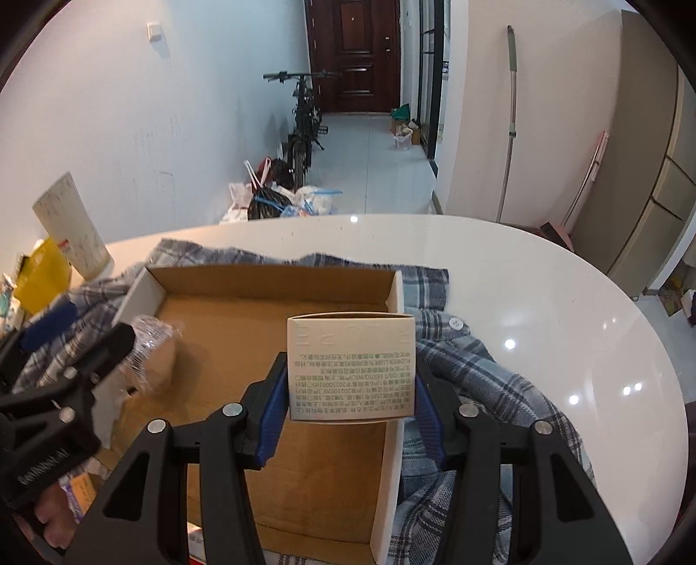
Input: Tell me which of pixel (420, 159) and pixel (414, 495) sits nearer to the lens. Answer in a sentence.
Output: For pixel (420, 159) versus pixel (414, 495), closer to the camera is pixel (414, 495).
Input: Tell me which of pixel (277, 307) and pixel (574, 250) sits nearer to the lens. Answer in a sentence.
Output: For pixel (277, 307) versus pixel (574, 250), closer to the camera is pixel (277, 307).
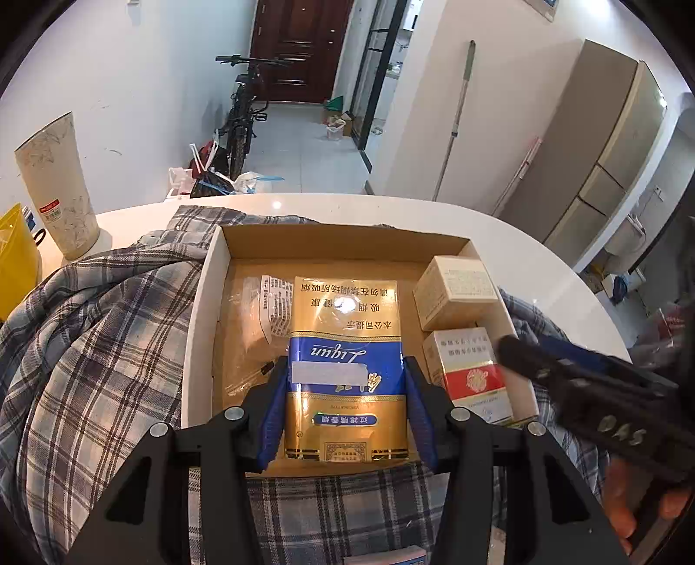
Input: Tell me which of pixel (547, 127) and pixel (228, 354) sits nearer to the lens. Answer in a sentence.
Output: For pixel (547, 127) versus pixel (228, 354), closer to the camera is pixel (228, 354).
Input: Tell me which of pixel (218, 91) and pixel (494, 222) sits nearer to the lens. Answer in a sentence.
Output: For pixel (218, 91) versus pixel (494, 222), closer to the camera is pixel (494, 222).
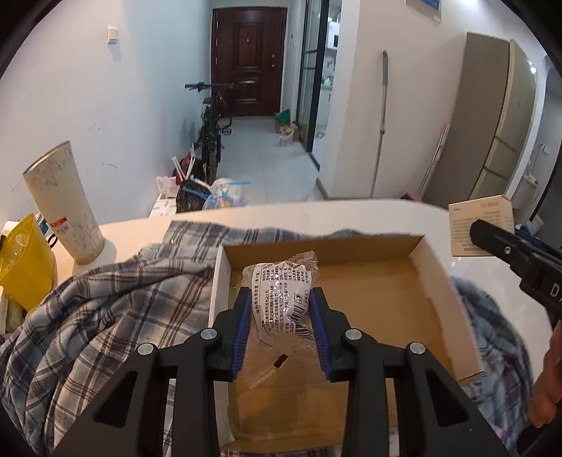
Input: Tell me which of pixel (443, 302) and pixel (284, 146) sits nearer to the lens. Answer in a sentence.
Output: For pixel (443, 302) versus pixel (284, 146), closer to the camera is pixel (443, 302).
Input: Tell me which of pixel (247, 156) and pixel (281, 77) sits nearer to the lens. Answer in a sentence.
Output: For pixel (247, 156) versus pixel (281, 77), closer to the camera is pixel (247, 156).
